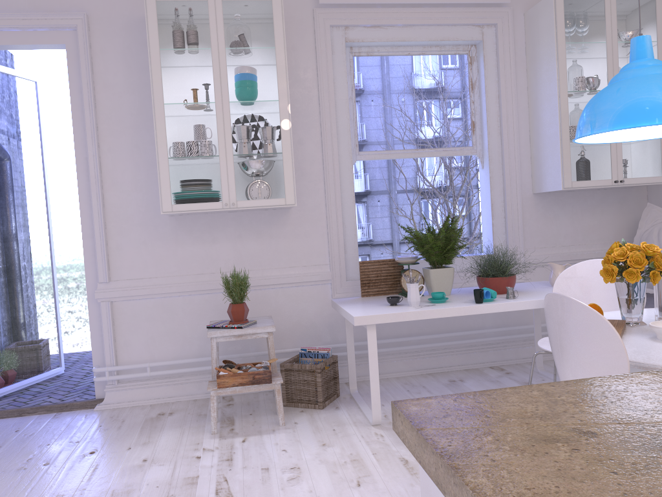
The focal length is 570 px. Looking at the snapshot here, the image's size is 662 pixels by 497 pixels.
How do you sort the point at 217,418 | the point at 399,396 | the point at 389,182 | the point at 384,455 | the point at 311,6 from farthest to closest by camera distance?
the point at 389,182 > the point at 311,6 > the point at 399,396 > the point at 217,418 > the point at 384,455

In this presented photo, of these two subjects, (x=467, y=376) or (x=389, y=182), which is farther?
(x=389, y=182)

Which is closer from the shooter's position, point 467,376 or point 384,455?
point 384,455

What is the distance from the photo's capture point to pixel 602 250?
433 cm

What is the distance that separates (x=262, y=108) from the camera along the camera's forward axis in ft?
11.5

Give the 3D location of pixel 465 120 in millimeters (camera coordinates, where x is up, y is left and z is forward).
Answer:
(962, -1005, 4296)

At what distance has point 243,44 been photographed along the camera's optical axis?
348cm

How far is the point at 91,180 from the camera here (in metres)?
3.72

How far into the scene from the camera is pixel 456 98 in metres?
4.28

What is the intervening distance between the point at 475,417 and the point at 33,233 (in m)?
4.50

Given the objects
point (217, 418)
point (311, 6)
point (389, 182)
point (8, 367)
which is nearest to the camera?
point (217, 418)

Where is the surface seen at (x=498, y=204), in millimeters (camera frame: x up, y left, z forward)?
(323, -1242, 4244)

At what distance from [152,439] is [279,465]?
861 millimetres

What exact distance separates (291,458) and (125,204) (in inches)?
79.7

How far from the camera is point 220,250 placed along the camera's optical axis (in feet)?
12.8

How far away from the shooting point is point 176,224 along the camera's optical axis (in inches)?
151

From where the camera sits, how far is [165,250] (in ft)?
12.6

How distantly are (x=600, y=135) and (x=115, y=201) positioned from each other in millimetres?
2902

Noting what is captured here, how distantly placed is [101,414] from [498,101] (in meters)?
3.48

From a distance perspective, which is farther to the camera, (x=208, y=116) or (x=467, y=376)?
(x=467, y=376)

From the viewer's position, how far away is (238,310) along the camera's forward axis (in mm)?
3405

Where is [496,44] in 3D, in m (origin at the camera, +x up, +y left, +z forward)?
(1.49, -1.21, 4.19)

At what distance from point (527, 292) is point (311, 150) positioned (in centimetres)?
170
